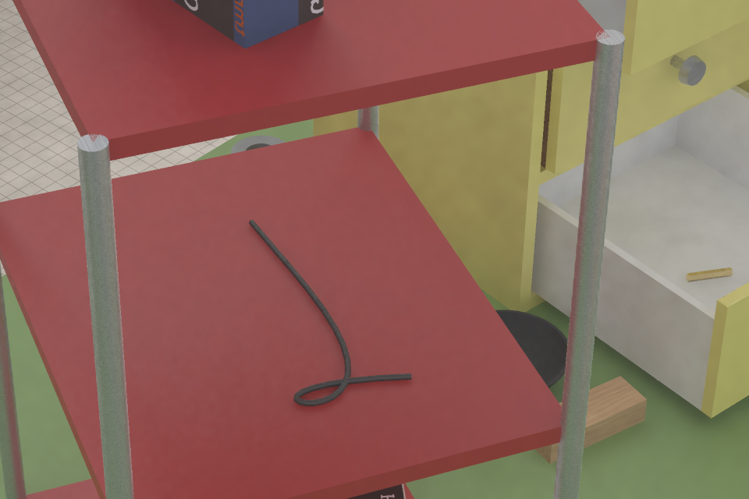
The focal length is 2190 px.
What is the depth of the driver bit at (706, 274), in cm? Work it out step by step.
Real size ≈ 4.5 cm
Endpoints: (685, 277), (732, 271)
Apparent size = √((732 - 685)² + (277 - 271)²) = 47 px
Distance = focal length × real size / apparent size = 2190 × 4.5 / 47 = 209.7 cm
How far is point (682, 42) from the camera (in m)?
1.815
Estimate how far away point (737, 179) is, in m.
2.152
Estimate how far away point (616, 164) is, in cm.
215.3
